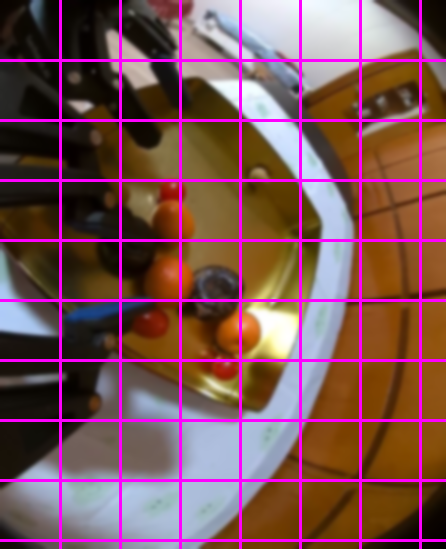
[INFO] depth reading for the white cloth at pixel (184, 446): 7 in
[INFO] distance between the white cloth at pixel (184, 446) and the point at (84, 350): 8 in
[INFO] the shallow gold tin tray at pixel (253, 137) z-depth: 9 in
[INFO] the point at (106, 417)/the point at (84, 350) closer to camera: the point at (84, 350)
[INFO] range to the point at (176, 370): 7 in
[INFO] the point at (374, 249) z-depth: 18 in
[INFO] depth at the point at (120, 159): 7 in
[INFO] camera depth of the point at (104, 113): 5 in
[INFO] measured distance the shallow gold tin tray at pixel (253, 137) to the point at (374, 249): 19 in
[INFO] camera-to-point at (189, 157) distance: 9 in
